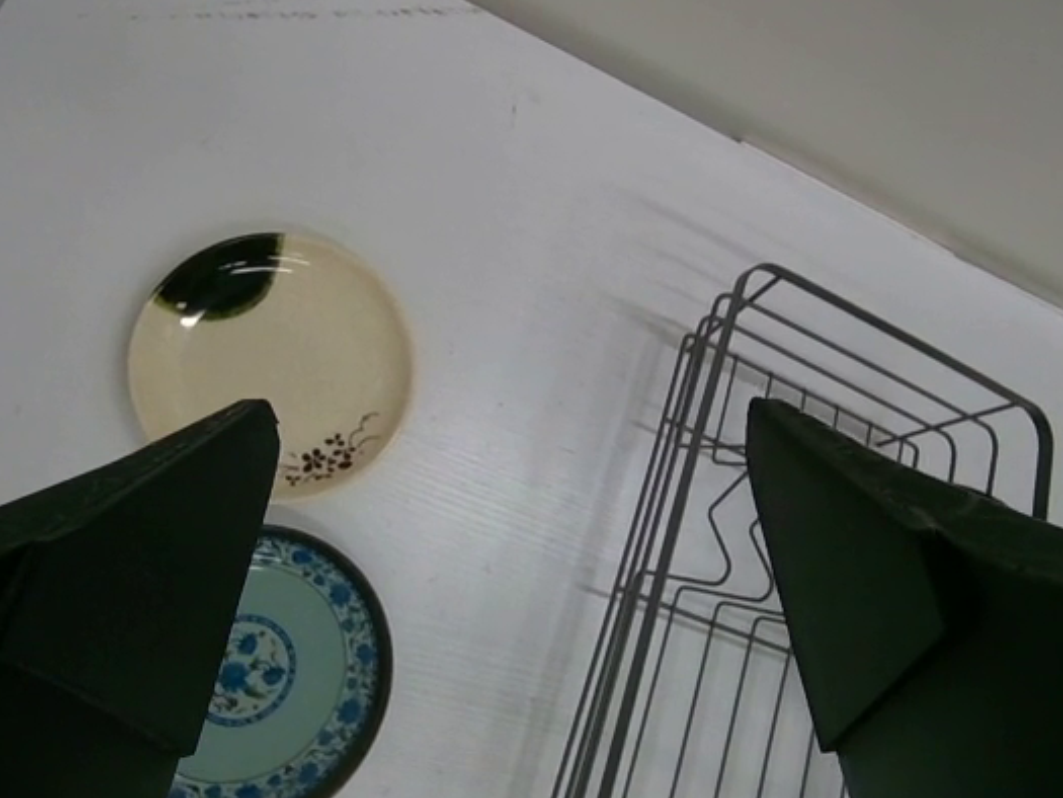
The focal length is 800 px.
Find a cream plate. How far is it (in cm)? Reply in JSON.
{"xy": [280, 318], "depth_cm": 45.0}
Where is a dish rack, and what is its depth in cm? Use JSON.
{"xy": [689, 713], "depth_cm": 49.2}
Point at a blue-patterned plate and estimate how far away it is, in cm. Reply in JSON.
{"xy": [302, 683], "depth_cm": 41.3}
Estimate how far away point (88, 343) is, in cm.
41.4
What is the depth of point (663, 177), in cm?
57.7
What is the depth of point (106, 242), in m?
0.428
